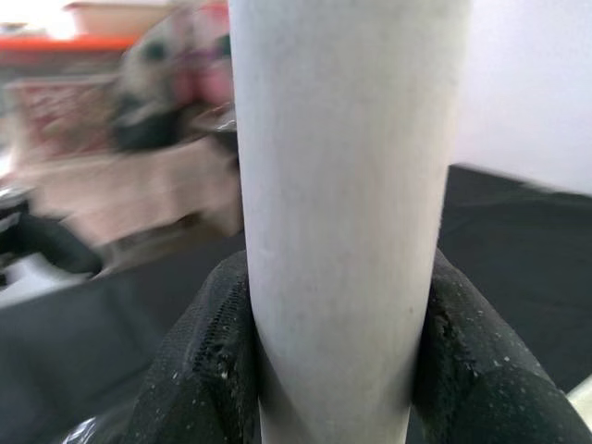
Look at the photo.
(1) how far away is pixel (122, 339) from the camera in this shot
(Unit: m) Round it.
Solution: ~0.34 metres
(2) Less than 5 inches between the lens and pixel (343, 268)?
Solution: Yes
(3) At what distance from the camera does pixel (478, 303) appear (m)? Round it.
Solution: ~0.07 metres
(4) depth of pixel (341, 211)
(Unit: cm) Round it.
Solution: ~5 centimetres
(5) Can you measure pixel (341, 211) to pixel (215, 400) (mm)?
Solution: ~35 millimetres
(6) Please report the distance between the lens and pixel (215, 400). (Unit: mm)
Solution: ~58 millimetres
